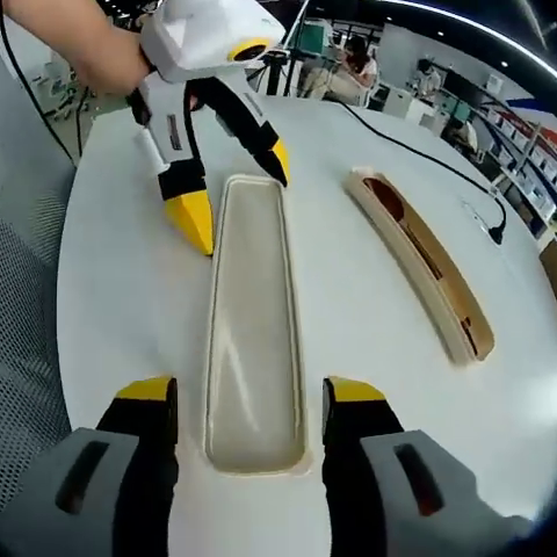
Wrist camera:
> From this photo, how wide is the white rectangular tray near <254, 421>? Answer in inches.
Approximately 2.1 inches.
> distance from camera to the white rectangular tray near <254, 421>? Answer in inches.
Estimated at 4.4 inches.
